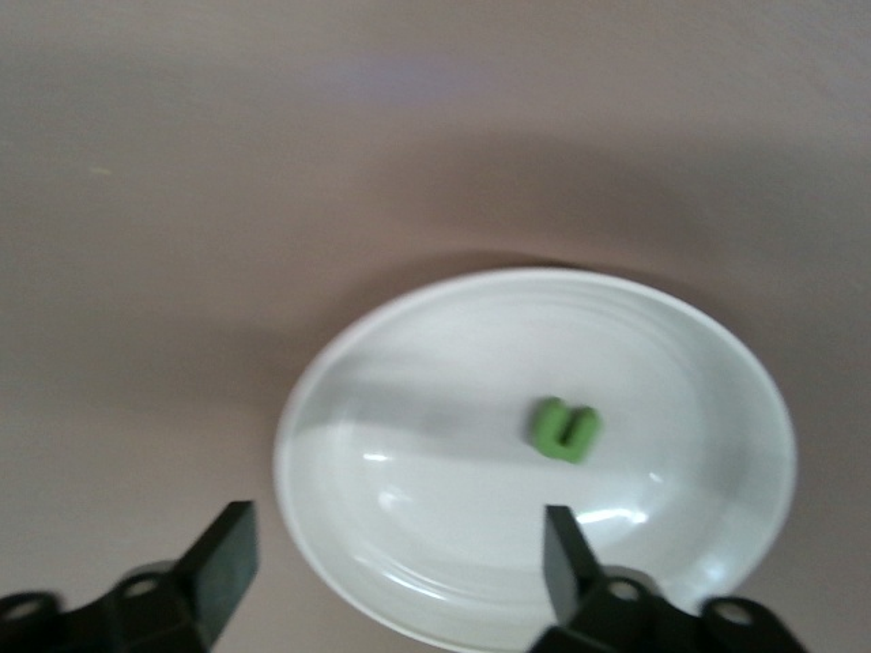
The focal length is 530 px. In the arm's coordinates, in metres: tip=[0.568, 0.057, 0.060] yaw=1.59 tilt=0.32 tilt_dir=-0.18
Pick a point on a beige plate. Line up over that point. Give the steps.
Beige plate: at (395, 448)
Where the gripper would land: (420, 414)
Error right in the image ~ -0.010 m
Error up in the image ~ -0.017 m
Image right, in the arm's axes = (cos(yaw), sin(yaw)) = (cos(1.59), sin(1.59)) = (-0.019, 1.000)
Image up, in the arm's axes = (-sin(yaw), cos(yaw)) = (-1.000, -0.019)
Move = error right * image right + error up * image up = -0.010 * (-0.019, 1.000) + (-0.017) * (-1.000, -0.019) = (0.017, -0.010) m
New position = tip + move = (0.568, 0.057) + (0.017, -0.010) = (0.585, 0.047) m
Distance to move = sqrt(0.017**2 + (-0.010)**2) = 0.01972 m
Already lined up (within 0.02 m)? 0.01972 < 0.02, so yes
